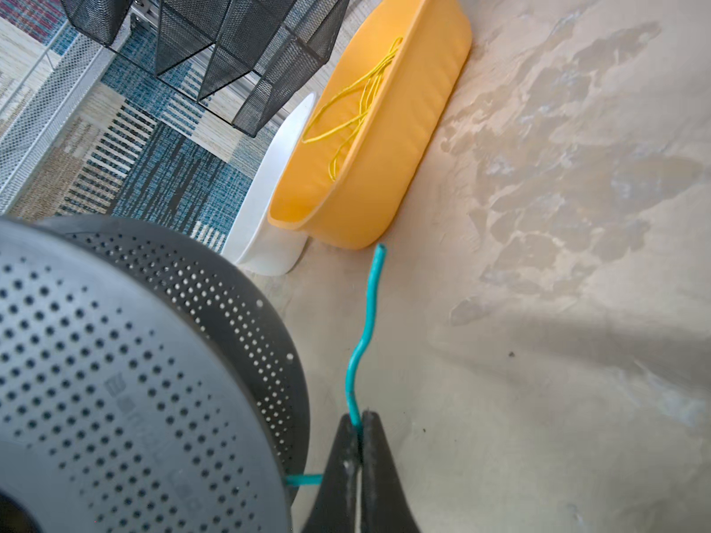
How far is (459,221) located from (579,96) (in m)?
0.09

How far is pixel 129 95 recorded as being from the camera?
59.3cm

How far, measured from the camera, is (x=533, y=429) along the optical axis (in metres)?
0.12

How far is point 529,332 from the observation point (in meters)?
0.14

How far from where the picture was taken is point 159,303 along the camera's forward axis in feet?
0.26

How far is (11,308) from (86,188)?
0.66 m

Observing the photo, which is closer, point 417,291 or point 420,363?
point 420,363

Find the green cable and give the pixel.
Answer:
(366,332)

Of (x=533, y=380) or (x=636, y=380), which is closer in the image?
(x=636, y=380)

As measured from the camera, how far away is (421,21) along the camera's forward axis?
0.21m

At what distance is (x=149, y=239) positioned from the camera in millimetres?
140

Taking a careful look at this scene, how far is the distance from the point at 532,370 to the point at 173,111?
2.517 ft

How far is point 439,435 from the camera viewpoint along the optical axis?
0.15 m

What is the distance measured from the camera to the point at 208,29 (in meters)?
0.55

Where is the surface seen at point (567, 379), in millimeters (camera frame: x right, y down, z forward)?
(84, 42, 118)

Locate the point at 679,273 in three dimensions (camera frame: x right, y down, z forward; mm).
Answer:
(114, 2, 104)

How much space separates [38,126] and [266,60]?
39.2 cm

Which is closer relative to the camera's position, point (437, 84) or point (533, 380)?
point (533, 380)
